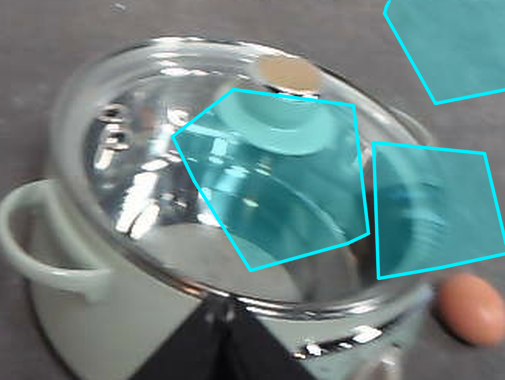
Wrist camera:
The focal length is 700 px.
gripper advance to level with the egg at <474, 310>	33 centimetres
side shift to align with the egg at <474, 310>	18 centimetres right
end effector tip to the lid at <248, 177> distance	39 centimetres
